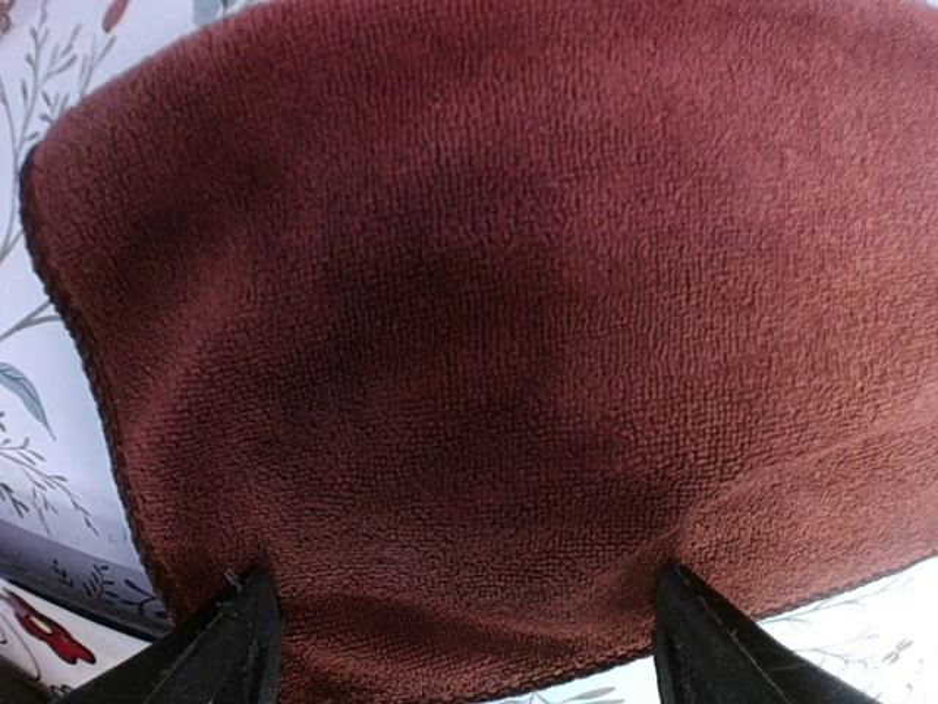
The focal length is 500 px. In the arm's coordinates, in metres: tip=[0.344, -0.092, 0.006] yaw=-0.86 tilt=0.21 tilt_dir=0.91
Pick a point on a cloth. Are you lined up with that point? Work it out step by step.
Cloth: at (477, 311)
Spot straight below the gripper: (466, 596)
Offset right in the picture ≈ 0.001 m
Offset up in the picture ≈ 0.058 m
Picture right, in the arm's axes = (cos(yaw), sin(yaw)) = (cos(-0.86), sin(-0.86)) = (0.652, -0.758)
Picture up, in the arm's axes = (-sin(yaw), cos(yaw)) = (0.758, 0.652)
Move = offset right × picture right + offset up × picture up = 0.001 × (0.652, -0.758) + 0.058 × (0.758, 0.652) = (0.045, 0.037) m
New position = tip + move = (0.344, -0.092) + (0.045, 0.037) = (0.389, -0.055) m
Length of the move = √(0.045² + 0.037²) = 0.058 m
Lined up (within 0.02 m)? 0.058 ≥ 0.02, so no
